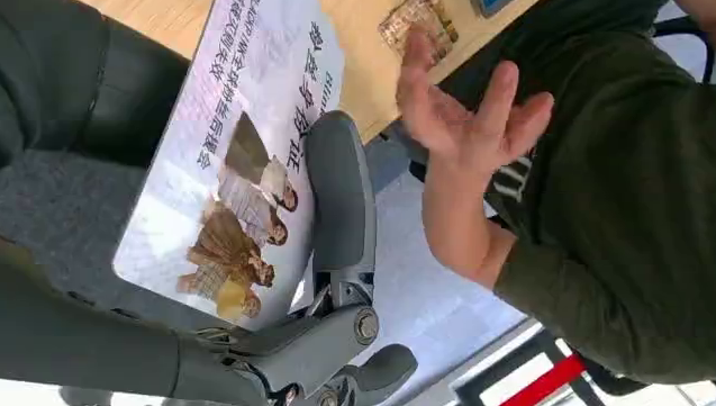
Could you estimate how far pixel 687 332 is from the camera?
515 mm

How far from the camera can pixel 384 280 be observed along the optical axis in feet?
6.447

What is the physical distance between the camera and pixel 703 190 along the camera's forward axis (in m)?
0.517

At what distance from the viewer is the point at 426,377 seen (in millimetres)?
2726

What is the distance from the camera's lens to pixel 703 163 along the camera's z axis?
0.526 metres

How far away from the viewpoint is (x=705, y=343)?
507mm

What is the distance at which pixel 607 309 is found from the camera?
549 mm

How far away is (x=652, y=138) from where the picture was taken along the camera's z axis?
560mm
